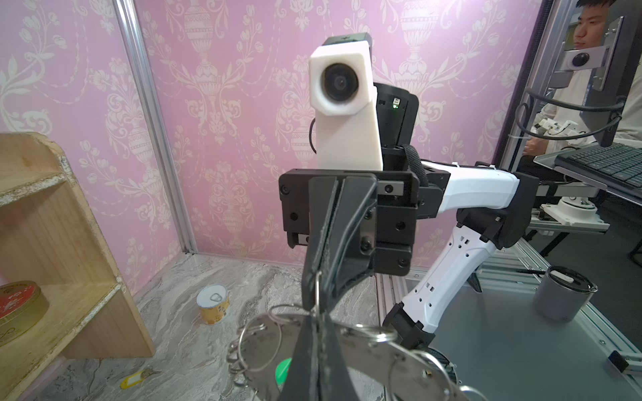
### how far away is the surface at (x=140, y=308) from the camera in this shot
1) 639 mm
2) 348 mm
1) 639 mm

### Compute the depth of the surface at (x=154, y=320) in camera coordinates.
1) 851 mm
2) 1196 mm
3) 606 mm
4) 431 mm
3) 606 mm

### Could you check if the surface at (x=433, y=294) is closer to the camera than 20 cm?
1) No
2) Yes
1) No

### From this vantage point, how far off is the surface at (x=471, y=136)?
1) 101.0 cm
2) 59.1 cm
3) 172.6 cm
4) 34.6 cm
2) 59.1 cm

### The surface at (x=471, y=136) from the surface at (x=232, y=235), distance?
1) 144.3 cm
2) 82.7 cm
2) 82.7 cm

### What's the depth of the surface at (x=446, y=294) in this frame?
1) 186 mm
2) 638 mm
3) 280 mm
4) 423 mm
4) 423 mm

